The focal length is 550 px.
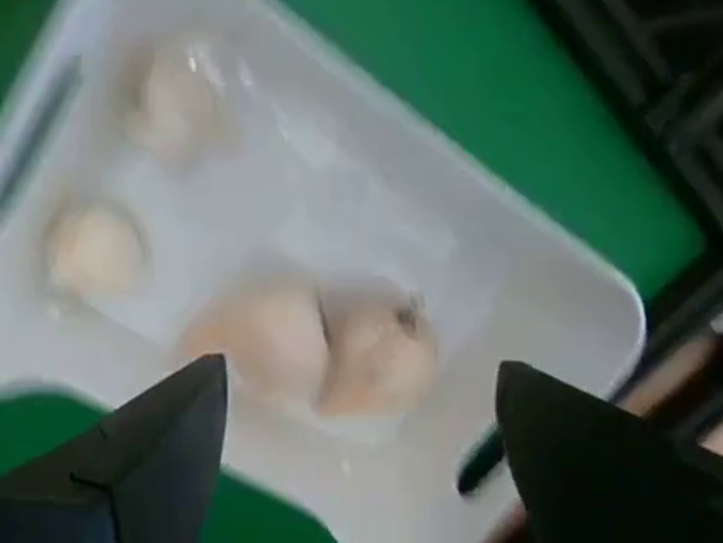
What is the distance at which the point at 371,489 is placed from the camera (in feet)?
0.707

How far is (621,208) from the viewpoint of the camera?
0.257 metres

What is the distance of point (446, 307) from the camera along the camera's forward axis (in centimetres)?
24.7

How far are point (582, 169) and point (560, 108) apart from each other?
0.029m

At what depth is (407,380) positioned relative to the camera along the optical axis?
227 millimetres

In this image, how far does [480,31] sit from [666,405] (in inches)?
7.95

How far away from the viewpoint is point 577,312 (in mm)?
195

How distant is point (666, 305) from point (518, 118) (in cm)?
11.5

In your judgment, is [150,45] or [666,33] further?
[666,33]

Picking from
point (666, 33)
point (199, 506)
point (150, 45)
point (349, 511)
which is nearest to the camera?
point (199, 506)

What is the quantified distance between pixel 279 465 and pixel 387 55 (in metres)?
0.169

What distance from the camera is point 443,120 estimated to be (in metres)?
0.231

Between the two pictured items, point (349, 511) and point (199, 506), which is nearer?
point (199, 506)

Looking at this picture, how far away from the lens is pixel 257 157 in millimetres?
216

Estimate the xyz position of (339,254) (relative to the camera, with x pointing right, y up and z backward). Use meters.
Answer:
(-0.010, 0.007, -0.234)

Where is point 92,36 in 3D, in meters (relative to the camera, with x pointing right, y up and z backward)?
(-0.072, 0.063, -0.144)

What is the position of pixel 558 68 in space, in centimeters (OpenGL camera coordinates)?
(8.0, 8.2, -23.3)

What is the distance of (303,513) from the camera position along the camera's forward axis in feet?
0.884

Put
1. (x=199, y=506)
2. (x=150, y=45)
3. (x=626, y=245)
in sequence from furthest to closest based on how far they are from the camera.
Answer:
(x=626, y=245), (x=150, y=45), (x=199, y=506)

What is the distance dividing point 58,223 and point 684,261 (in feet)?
0.897

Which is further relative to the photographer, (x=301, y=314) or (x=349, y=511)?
(x=301, y=314)

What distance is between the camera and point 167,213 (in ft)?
0.703

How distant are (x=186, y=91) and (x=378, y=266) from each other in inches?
4.08
